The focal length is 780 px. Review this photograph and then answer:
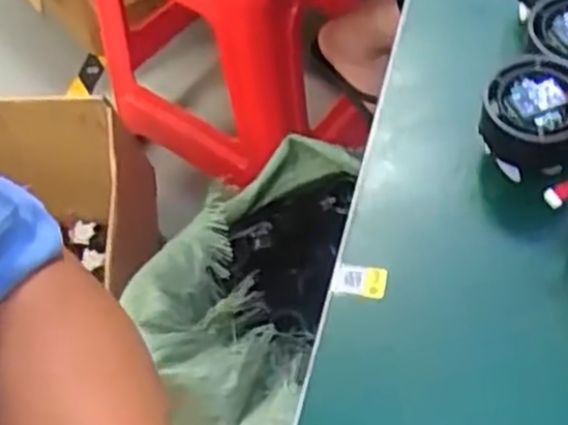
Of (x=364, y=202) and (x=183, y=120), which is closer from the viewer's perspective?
(x=364, y=202)

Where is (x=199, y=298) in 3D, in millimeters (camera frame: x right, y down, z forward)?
(-89, 92, 841)

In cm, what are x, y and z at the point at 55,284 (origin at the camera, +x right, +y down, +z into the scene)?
(-9.1, 3.0, 32.3)

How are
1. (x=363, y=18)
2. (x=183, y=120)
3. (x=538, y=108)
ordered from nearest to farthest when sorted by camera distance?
(x=538, y=108)
(x=363, y=18)
(x=183, y=120)

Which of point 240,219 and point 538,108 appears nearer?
point 538,108

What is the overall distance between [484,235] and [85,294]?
20.0cm

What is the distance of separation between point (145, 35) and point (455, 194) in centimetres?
94.0

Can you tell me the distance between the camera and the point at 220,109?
144.8cm

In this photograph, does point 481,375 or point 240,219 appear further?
point 240,219

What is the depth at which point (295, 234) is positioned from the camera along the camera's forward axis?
3.108 ft

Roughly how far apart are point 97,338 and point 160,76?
115.1cm

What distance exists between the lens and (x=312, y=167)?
2.934 ft

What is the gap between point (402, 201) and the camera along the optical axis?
0.418m

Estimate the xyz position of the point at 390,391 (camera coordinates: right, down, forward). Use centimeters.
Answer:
(5.6, 9.5, 40.4)

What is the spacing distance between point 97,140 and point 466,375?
78.5 cm

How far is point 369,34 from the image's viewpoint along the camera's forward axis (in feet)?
3.417

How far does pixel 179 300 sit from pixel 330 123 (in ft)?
1.725

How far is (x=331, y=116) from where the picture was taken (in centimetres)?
123.6

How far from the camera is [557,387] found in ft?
1.154

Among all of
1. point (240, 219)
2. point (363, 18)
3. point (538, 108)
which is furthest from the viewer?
point (363, 18)

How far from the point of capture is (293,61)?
1050 millimetres

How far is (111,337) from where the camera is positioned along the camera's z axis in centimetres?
31.3

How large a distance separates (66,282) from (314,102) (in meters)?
0.952
